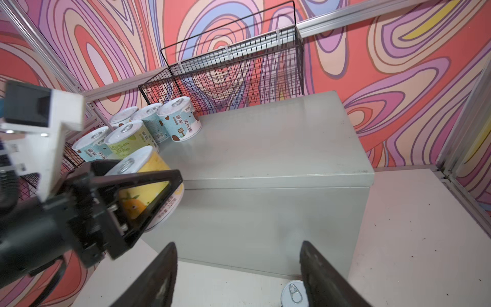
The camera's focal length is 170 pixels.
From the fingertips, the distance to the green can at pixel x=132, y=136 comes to 29.9 cm.
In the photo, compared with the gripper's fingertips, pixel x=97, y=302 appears lower.
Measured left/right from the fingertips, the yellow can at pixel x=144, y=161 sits 9.6 cm to the left.
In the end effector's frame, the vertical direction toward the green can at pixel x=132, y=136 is down.
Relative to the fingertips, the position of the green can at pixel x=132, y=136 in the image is higher.
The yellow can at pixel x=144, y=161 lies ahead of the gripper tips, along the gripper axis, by 10.1 cm.
